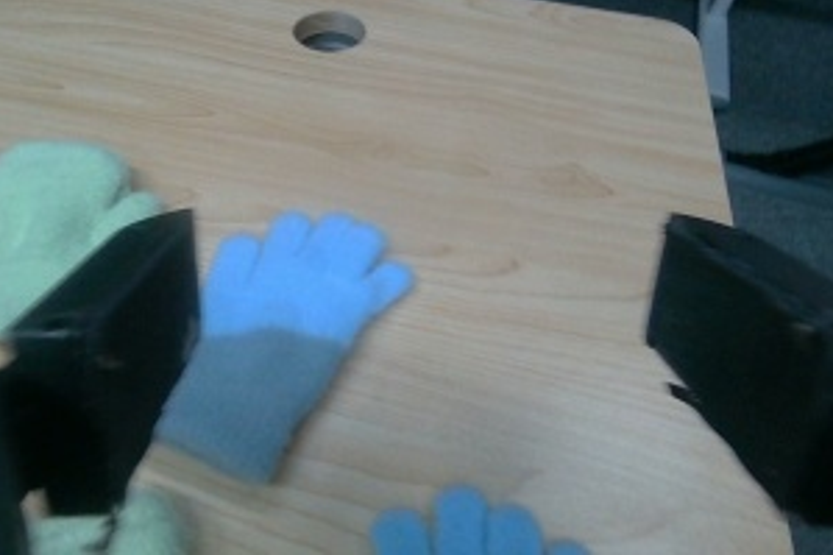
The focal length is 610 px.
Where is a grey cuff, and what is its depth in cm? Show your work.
Location: (254, 380)
Edges: (212, 465), (278, 333)
Apparent size = sqrt((278 - 212)**2 + (465 - 333)**2) = 148 px
True size ~ 5.6 cm
Distance = focal length * true size / apparent size = 610 * 5.6 / 148 = 23.1 cm
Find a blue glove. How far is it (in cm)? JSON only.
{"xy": [302, 285], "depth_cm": 26.8}
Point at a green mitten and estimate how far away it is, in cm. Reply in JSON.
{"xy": [59, 199], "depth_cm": 28.2}
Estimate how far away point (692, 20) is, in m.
1.61
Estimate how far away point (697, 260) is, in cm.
8.2
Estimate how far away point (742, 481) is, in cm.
22.9
